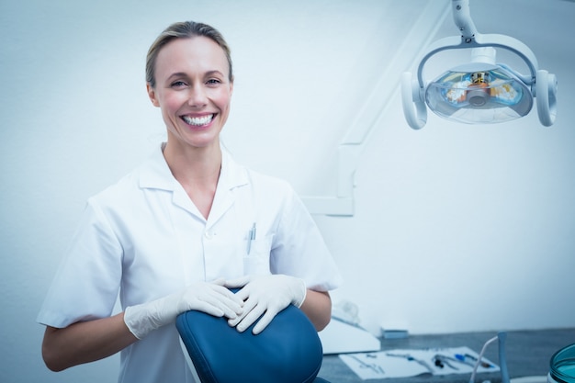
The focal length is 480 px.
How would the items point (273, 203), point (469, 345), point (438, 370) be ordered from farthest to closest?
point (469, 345) → point (438, 370) → point (273, 203)

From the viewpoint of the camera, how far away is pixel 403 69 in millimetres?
1586

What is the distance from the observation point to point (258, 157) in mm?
1852

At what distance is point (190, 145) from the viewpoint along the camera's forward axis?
3.85 ft

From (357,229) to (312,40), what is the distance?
76 centimetres

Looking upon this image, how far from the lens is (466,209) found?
2.00 metres

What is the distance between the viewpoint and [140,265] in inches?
42.7

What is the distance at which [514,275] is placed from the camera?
6.76ft

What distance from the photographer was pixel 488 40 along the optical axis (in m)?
1.00

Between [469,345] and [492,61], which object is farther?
[469,345]

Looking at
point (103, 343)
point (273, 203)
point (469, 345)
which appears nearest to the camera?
point (103, 343)

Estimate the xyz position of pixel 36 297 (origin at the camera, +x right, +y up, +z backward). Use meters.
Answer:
(-0.90, -0.38, -1.71)

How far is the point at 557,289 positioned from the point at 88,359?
193cm

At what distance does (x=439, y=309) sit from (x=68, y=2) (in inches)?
72.4

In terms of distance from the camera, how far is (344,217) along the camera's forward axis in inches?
71.1

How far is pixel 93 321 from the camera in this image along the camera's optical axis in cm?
105

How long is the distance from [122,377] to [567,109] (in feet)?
6.49

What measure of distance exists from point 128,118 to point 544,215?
1750 millimetres

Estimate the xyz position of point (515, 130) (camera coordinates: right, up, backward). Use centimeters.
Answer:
(96, 25, -201)

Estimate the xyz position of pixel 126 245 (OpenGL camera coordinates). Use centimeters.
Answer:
(-36, -12, -108)

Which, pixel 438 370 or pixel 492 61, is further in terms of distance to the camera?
pixel 438 370

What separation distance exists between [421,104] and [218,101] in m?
0.50

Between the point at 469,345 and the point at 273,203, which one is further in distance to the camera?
the point at 469,345
